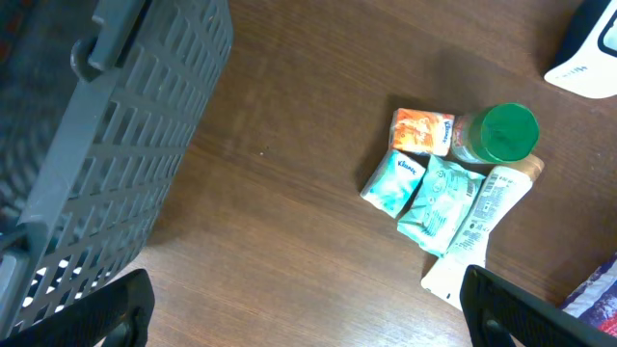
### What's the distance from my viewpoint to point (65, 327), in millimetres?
Depth: 64 millimetres.

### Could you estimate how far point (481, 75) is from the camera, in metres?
Roughly 0.424 metres.

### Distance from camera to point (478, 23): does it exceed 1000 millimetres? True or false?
false

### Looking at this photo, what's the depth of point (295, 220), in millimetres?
Point (295, 220) sits about 423 millimetres away.

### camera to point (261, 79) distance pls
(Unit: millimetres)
Around 416 millimetres.

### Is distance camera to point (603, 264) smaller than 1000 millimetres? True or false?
true

